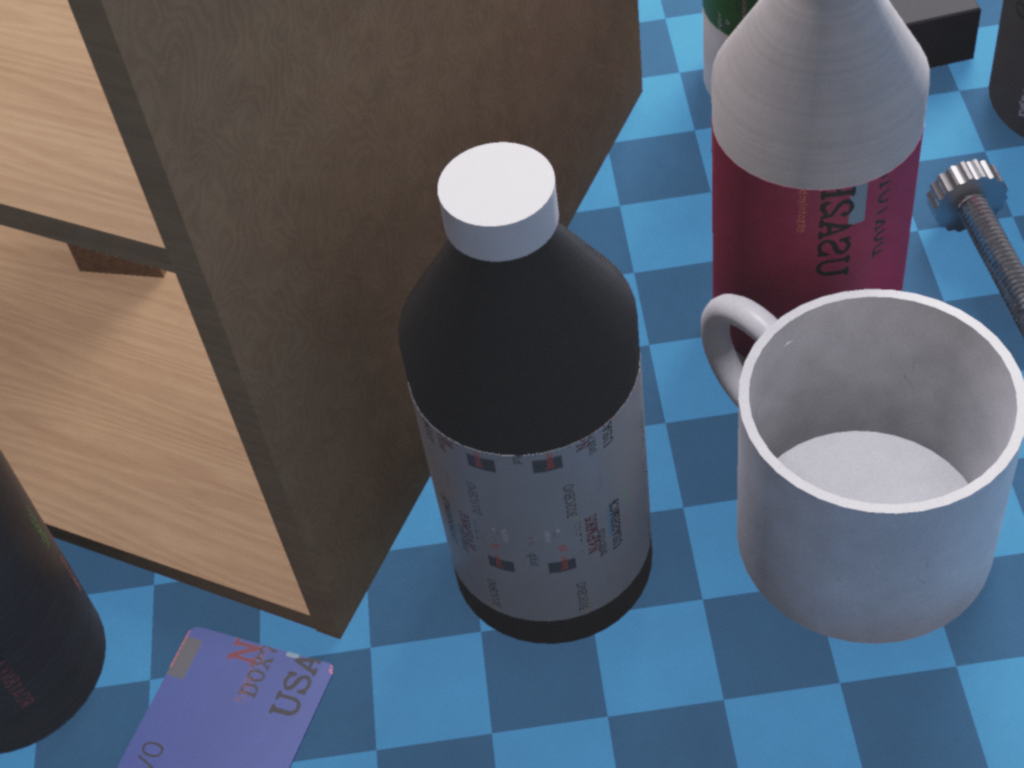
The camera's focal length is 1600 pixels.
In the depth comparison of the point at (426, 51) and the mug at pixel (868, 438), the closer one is the point at (426, 51).
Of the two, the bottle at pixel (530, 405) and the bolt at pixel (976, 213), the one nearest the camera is the bottle.
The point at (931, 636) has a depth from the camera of 51.4 centimeters.
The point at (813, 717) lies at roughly 50.1 centimeters from the camera.
